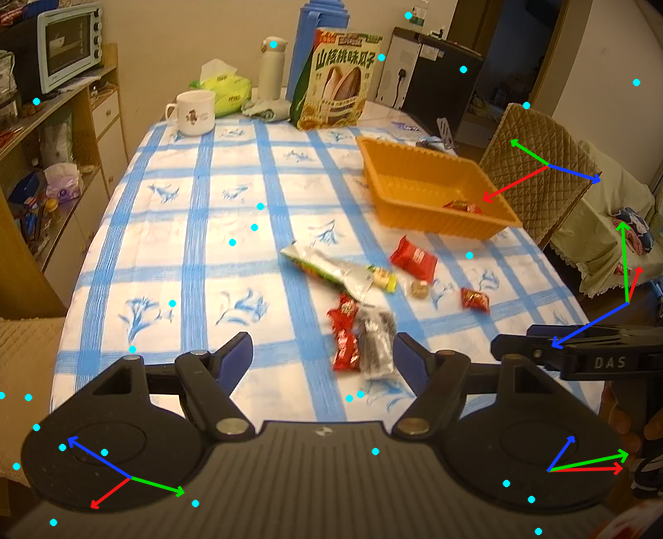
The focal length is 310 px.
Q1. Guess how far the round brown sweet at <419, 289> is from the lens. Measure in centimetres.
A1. 37.5 cm

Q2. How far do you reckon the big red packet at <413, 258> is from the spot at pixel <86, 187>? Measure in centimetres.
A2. 113.6 cm

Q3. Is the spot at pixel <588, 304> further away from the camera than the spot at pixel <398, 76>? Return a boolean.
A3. true

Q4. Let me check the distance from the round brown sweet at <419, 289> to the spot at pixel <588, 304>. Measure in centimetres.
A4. 213.7 cm

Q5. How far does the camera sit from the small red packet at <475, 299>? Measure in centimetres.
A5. 37.3 cm

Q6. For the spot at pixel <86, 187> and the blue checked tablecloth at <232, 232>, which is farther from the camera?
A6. the spot at pixel <86, 187>

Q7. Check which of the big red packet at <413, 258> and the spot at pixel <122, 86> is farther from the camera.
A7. the spot at pixel <122, 86>

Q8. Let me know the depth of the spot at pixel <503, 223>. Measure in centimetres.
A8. 44.2 cm

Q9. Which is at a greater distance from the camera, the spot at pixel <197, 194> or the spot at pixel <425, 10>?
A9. the spot at pixel <425, 10>

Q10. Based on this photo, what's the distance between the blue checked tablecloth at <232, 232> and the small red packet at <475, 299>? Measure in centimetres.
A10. 33.7 cm

